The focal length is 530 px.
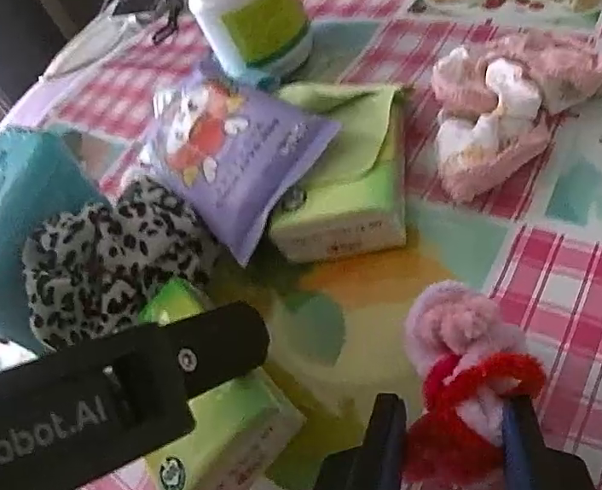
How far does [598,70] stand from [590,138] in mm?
30

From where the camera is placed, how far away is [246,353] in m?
0.136

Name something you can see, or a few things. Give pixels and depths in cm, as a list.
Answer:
- checked tablecloth (594, 301): 15.0 cm

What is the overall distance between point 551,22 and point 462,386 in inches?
8.74

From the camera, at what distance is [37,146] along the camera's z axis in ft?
0.621

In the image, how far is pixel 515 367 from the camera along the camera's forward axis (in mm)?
108

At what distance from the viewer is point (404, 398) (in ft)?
0.526

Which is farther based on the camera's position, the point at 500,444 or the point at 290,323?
the point at 290,323

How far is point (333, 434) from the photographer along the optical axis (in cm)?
16.4

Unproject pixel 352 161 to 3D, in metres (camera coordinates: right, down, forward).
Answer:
(0.019, -0.031, 0.193)

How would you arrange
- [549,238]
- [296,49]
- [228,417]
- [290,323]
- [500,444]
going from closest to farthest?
1. [500,444]
2. [228,417]
3. [549,238]
4. [290,323]
5. [296,49]

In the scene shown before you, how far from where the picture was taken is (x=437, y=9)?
0.284 m

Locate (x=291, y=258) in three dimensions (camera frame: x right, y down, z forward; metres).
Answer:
(-0.004, 0.005, 0.203)

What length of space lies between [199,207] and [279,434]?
0.101 m

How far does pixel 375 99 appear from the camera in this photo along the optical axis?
0.678 ft

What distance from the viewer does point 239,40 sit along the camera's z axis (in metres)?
0.277

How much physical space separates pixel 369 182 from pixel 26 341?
15.8cm
